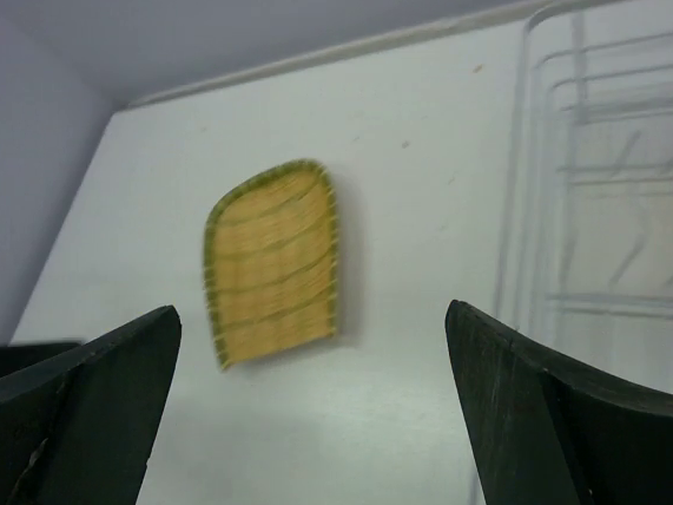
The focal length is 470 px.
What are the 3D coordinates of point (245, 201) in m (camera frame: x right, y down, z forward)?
(-0.104, -0.059, 0.533)

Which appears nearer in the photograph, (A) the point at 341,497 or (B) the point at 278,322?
(A) the point at 341,497

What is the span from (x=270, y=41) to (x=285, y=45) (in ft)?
0.073

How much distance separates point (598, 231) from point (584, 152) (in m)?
0.077

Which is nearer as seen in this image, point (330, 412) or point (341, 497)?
point (341, 497)

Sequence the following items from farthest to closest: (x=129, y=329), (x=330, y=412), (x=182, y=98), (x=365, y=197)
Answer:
(x=182, y=98) > (x=365, y=197) > (x=330, y=412) > (x=129, y=329)

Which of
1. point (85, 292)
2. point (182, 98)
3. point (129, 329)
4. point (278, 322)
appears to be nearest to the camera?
point (129, 329)

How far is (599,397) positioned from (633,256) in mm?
329

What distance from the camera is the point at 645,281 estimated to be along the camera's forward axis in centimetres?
33.8

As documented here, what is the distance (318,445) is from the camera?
39.7cm

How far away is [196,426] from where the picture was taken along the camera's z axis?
0.462 meters

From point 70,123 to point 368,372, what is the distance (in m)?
0.701

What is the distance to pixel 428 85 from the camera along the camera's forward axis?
20.22 inches

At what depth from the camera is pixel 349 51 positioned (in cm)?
60.2

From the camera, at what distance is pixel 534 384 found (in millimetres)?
87

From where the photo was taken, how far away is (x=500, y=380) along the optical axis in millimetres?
105

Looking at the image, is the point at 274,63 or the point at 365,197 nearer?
the point at 365,197

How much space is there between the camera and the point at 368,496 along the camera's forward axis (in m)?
0.361

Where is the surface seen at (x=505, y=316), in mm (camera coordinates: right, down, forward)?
(134, 51, 373)

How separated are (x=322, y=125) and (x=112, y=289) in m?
0.352

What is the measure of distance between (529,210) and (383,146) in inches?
6.84

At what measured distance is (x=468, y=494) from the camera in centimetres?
33.1

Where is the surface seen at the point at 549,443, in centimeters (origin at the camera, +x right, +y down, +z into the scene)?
(3.7, 3.3, 8.1)
